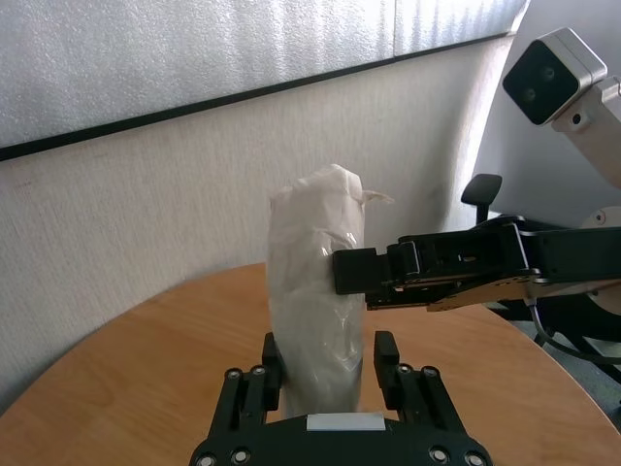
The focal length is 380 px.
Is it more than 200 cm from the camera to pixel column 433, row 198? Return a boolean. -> false
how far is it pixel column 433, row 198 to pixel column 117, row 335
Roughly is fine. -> 100 cm
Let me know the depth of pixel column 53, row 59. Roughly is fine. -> 36 cm
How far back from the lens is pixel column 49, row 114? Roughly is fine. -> 37 cm
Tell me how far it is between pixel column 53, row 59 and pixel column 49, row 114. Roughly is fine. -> 5 cm
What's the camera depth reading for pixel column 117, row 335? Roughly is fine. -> 48 cm
